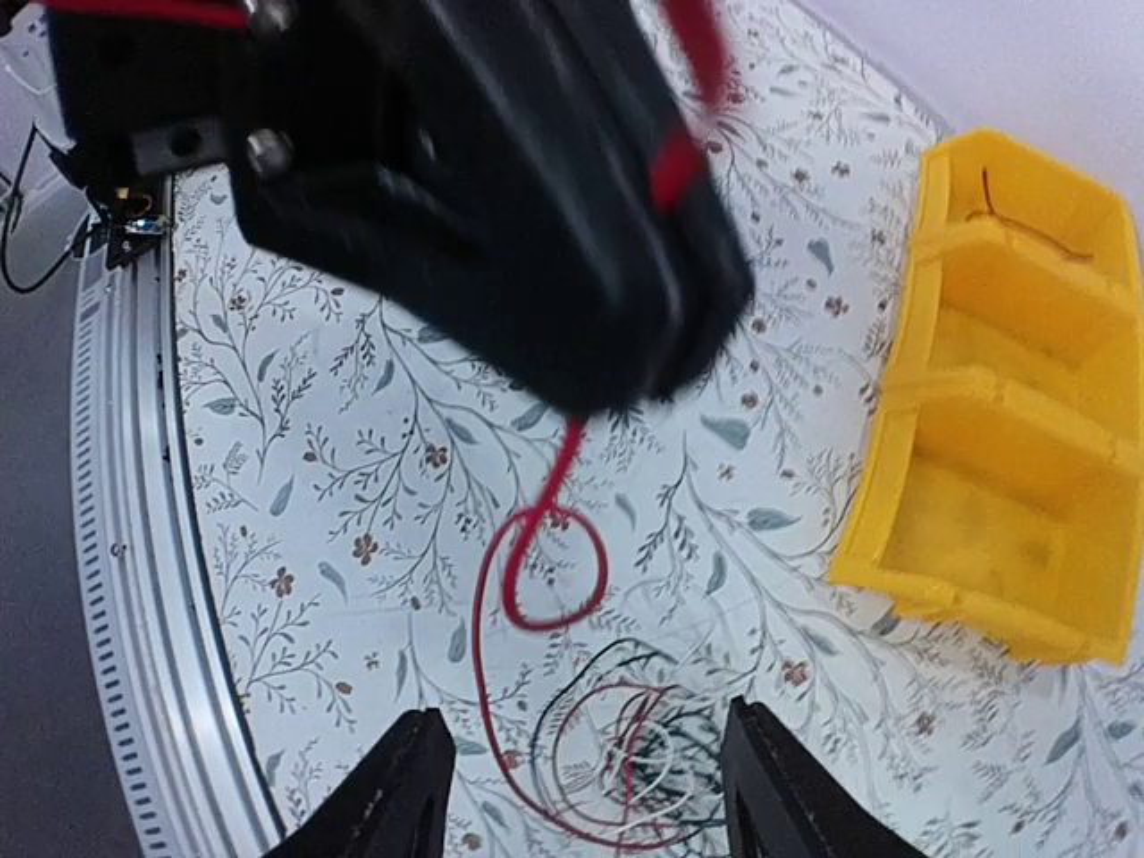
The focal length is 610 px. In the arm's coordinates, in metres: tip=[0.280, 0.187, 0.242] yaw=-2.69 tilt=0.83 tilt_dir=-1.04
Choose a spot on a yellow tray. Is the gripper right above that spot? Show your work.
Yellow tray: at (998, 513)
Spot straight below the gripper: (618, 685)
Gap right in the image ≈ 0.250 m
Gap up in the image ≈ 0.079 m
Image right, in the arm's axes = (cos(yaw), sin(yaw)) = (cos(-2.69), sin(-2.69)) = (-0.900, -0.436)
Image up, in the arm's axes = (-sin(yaw), cos(yaw)) = (0.436, -0.900)
Move = gap right × image right + gap up × image up = 0.250 × (-0.900, -0.436) + 0.079 × (0.436, -0.900) = (-0.191, -0.180) m
Goal = tip + move = (0.280, 0.187) + (-0.191, -0.180) = (0.089, 0.007) m
Length of the move = √((-0.191)² + (-0.180)²) = 0.262 m
Lined up (within 0.02 m)? 0.262 ≥ 0.02, so no
